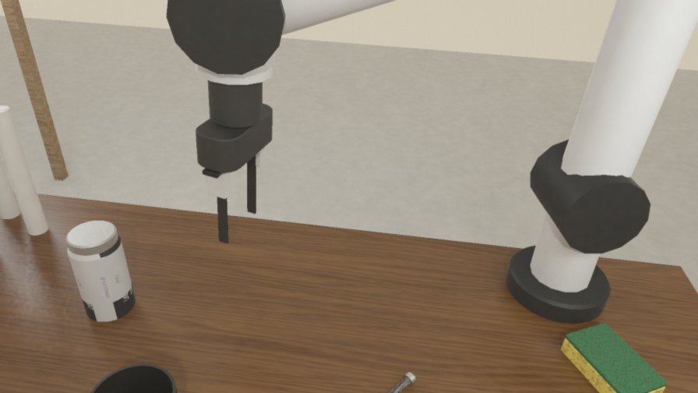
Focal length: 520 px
**Camera distance of the jar at (100, 270) in inches?**
25.6

**Estimate the real-world distance between the jar at (100, 270) and the point at (64, 224). Report lengths in inches.**
11.5

**depth check: the point at (615, 245) vs the point at (248, 20), which is farther**
point at (615, 245)

